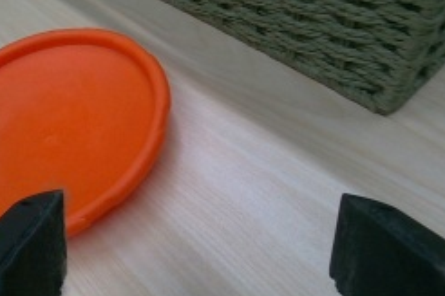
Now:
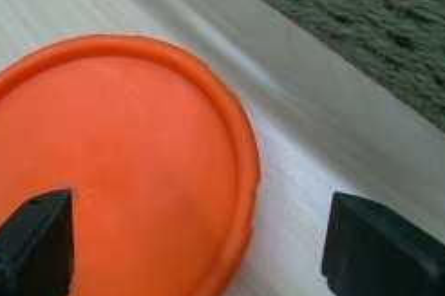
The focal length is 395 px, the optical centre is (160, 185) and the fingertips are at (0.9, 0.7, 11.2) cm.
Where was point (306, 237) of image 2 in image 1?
[217, 153]
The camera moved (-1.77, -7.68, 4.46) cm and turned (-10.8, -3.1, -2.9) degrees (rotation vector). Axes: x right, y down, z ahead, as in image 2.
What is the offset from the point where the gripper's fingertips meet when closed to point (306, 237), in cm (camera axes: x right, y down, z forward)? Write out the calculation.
Match in image 1: (217, 153)
Lens distortion: small
With the camera's turn undone = (217, 153) rotated by (10.8, 3.1, 2.9) degrees = (245, 79)
Parallax in y = 79 − 237 = -158 px
Pixels from centre = 79 − 185 = -106 px
Depth = (focal length × move down − pixels from centre × move ahead) ÷ parallax = (395 × (-7.68) − (-106) × 4.46) ÷ (-158) = (-3033.6 − (-472.76)) ÷ (-158) = -2560.84 ÷ (-158) = 16.2 cm
Right of the camera = (x − centre x) × depth ÷ focal length = (306 − 160) × 16.2 ÷ 395 = 6.0 cm
Down from the camera = (y − centre y) × depth ÷ focal length = (237 − 185) × 16.2 ÷ 395 = 2.1 cm
Offset = (right, down, depth) − fingertips = (6.0, 2.1, 16.2) − (0.9, 0.7, 11.2) = (5.1, 1.4, 5.0) cm
Between the fingers? no
